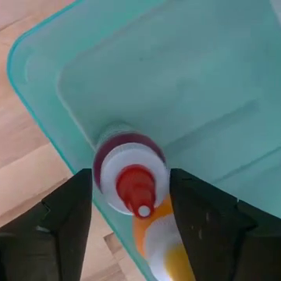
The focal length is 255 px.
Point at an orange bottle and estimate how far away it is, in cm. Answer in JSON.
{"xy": [164, 242], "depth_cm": 10.4}
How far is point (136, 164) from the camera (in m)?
0.098
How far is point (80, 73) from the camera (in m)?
0.188
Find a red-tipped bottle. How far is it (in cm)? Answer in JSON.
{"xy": [129, 176], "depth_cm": 9.4}
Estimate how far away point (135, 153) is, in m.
0.098
